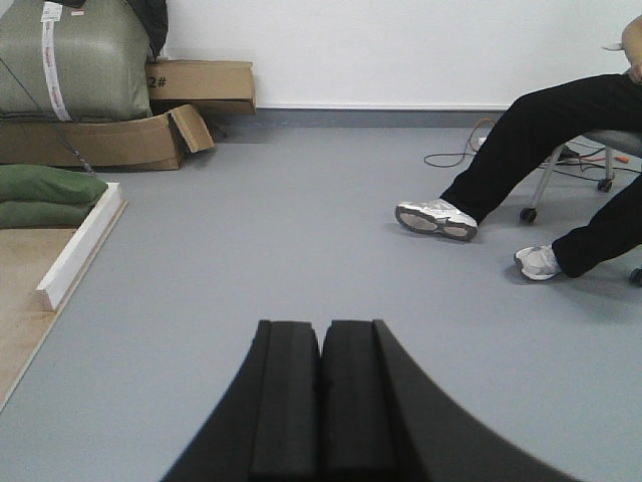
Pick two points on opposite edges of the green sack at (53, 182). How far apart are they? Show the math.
True size: about 12.7 cm
Edge pixels: (52, 202), (54, 168)
Size in the image = sqrt((54 - 52)^2 + (202 - 168)^2) = 34 px
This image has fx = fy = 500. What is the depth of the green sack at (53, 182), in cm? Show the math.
Distance from the camera = focal length * true size / size in the image = 500 * 12.7 / 34 = 186.8 cm
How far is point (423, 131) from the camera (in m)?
2.754
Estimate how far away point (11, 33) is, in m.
2.010
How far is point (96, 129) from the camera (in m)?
2.100
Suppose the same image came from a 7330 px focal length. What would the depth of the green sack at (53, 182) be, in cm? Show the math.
Distance from the camera = focal length * true size / size in the image = 7330 * 12.7 / 34 = 2738.0 cm
